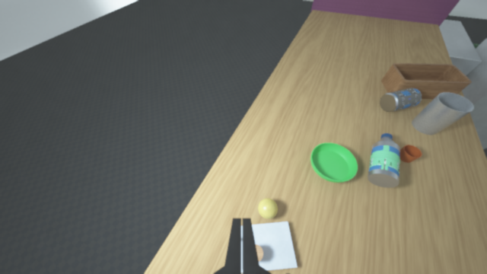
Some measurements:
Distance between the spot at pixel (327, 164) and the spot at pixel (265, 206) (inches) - 10.3 inches
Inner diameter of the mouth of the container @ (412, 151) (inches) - 1.8 inches
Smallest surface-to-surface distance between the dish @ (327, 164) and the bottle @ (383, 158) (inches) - 1.2 inches
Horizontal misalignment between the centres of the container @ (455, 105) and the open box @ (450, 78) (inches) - 9.0 inches
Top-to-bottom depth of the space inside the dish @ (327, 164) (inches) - 1.2 inches
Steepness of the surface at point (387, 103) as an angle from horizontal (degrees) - 90 degrees
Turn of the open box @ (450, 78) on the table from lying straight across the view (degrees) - 6 degrees
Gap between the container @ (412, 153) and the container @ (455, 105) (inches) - 4.7 inches
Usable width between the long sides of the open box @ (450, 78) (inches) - 4.4 inches
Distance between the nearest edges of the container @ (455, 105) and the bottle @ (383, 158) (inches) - 5.9 inches
